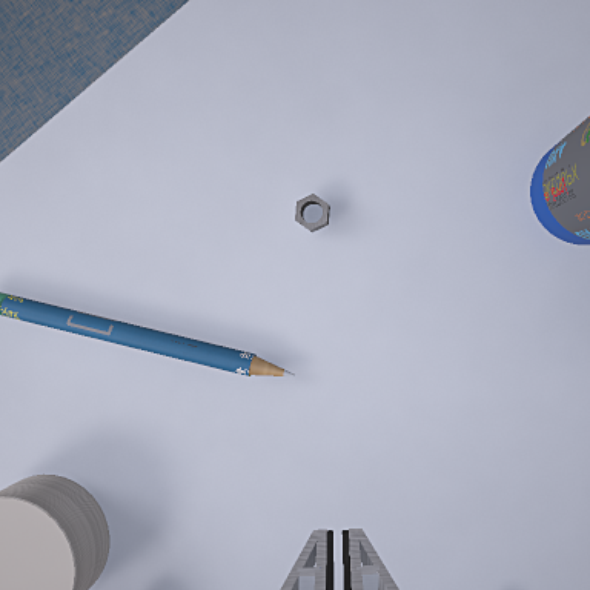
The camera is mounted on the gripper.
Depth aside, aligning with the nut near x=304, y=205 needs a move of 1 centimetre to the left and 9 centimetres up.
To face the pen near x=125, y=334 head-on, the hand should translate 8 centimetres to the left and 4 centimetres up.
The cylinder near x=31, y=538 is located 13 centimetres from the end effector's fingertips.
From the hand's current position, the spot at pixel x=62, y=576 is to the left.
